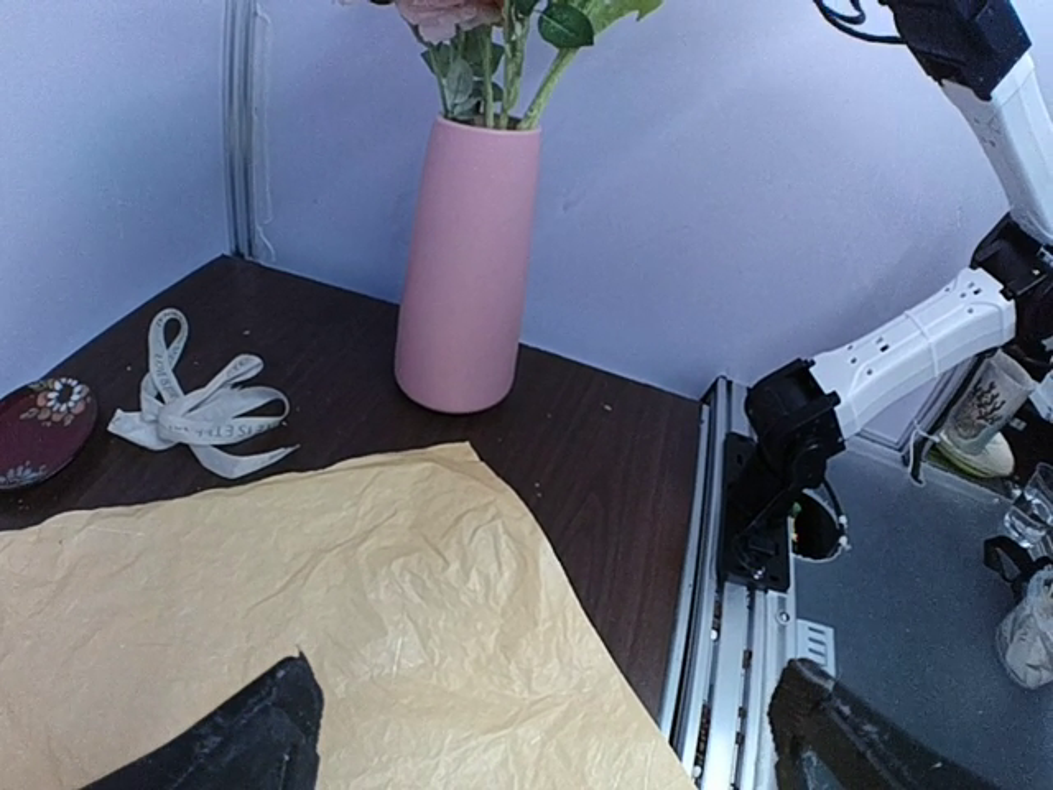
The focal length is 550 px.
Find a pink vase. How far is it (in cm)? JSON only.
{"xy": [473, 226], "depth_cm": 40.5}
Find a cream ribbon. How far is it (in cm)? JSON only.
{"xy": [203, 418], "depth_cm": 44.5}
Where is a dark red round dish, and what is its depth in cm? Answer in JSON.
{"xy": [63, 427], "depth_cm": 40.3}
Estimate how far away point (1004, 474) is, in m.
0.612
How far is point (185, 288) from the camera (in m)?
0.624
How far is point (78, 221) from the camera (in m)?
0.449
